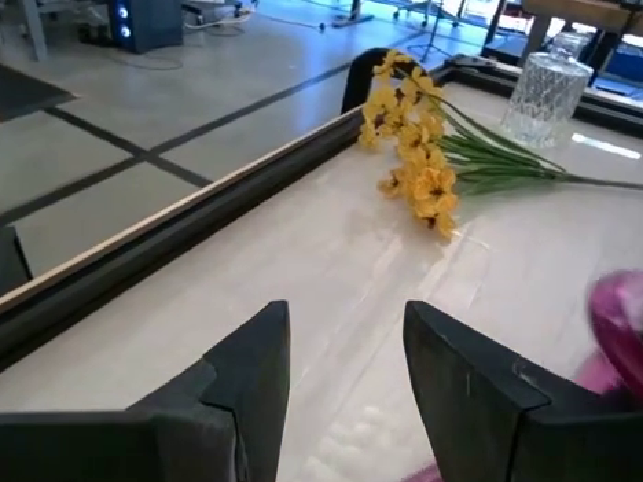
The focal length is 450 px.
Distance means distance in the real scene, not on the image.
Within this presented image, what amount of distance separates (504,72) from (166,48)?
3.049m

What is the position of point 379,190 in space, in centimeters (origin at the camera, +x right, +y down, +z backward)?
(4.8, -4.2, -37.5)

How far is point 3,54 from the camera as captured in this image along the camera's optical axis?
2.651 metres

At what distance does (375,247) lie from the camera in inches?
12.33

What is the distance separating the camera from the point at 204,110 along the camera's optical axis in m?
2.399

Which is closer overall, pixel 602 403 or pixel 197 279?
pixel 602 403

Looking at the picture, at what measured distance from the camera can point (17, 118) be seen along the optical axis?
2.069 metres

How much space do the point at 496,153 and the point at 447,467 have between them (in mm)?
364

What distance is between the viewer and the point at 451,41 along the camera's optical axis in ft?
12.665

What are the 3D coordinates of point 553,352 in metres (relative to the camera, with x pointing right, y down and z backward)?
(0.132, 0.064, -0.257)

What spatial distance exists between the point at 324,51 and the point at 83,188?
2.419m

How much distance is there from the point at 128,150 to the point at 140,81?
33.36 inches

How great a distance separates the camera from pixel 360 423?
0.673 ft

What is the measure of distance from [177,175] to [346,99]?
4.685 feet

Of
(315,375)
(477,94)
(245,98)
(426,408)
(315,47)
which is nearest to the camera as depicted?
(426,408)

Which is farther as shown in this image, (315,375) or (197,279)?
(197,279)

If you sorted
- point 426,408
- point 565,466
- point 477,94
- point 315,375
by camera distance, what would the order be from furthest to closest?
point 477,94, point 315,375, point 426,408, point 565,466

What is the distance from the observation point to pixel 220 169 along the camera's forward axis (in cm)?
193.6

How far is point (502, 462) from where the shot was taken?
64 mm

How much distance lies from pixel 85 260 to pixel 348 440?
164 mm

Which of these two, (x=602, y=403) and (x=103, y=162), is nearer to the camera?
(x=602, y=403)

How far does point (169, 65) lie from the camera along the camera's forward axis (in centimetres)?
286.5

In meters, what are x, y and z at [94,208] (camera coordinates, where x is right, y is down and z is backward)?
(-0.848, -0.123, -1.626)
